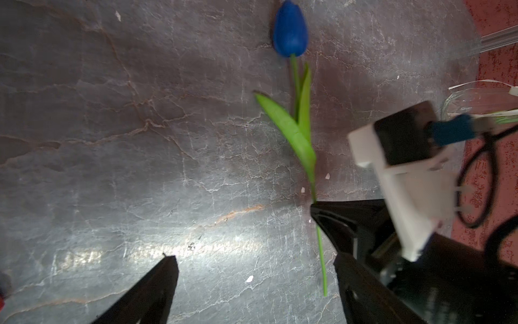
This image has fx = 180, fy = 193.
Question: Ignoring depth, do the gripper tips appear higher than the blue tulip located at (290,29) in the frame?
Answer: Nope.

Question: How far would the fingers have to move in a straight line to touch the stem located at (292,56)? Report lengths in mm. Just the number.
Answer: 192

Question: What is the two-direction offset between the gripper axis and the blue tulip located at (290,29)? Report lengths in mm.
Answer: right by 33, then up by 115

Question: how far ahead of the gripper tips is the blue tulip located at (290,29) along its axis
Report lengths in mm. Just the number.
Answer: 152

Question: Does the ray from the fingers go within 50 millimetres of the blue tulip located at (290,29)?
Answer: Nope.

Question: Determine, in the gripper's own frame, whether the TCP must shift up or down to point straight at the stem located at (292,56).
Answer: up

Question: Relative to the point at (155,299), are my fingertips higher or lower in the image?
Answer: Higher.

